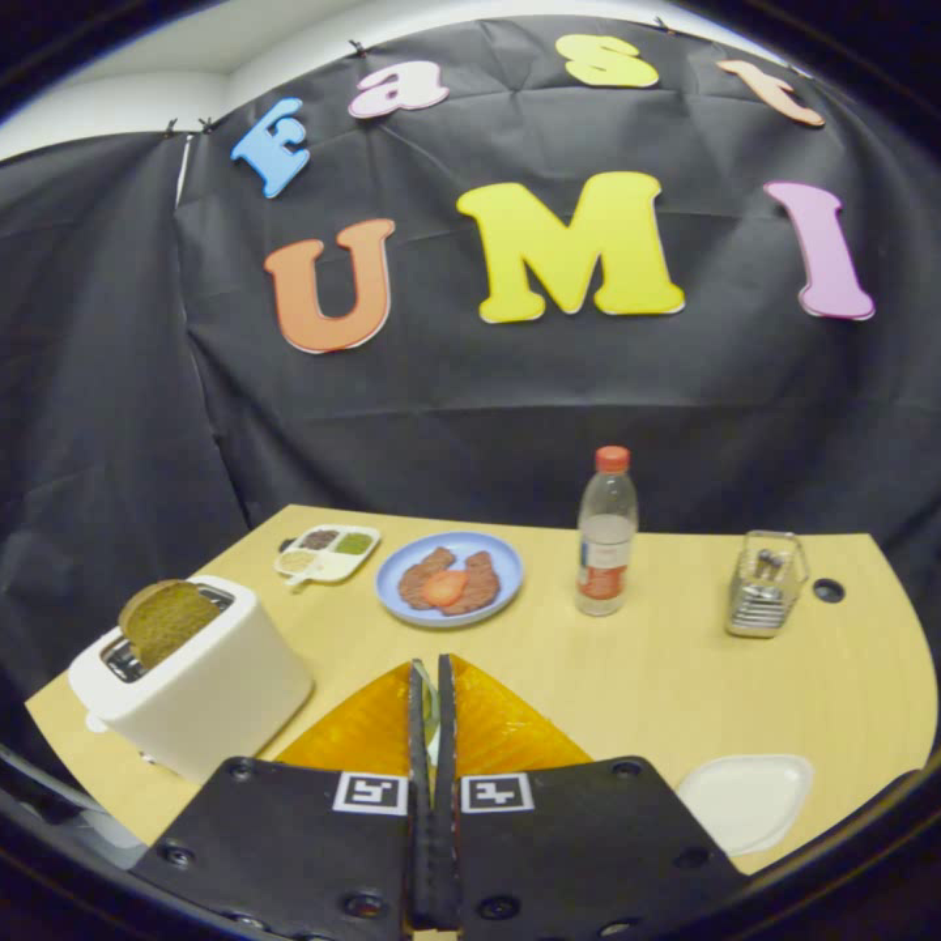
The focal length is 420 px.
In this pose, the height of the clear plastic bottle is 9.0 in.
